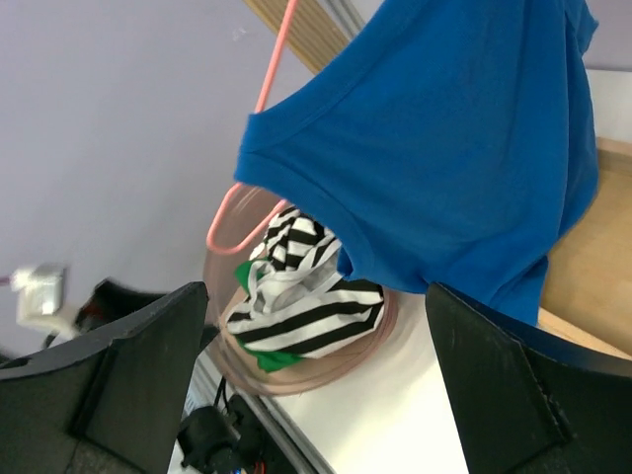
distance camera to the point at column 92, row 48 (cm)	55.0
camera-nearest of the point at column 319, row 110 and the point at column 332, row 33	point at column 319, row 110
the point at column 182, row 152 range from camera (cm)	69.2
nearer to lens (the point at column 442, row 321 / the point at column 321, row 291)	point at column 442, row 321
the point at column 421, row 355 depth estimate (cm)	55.1
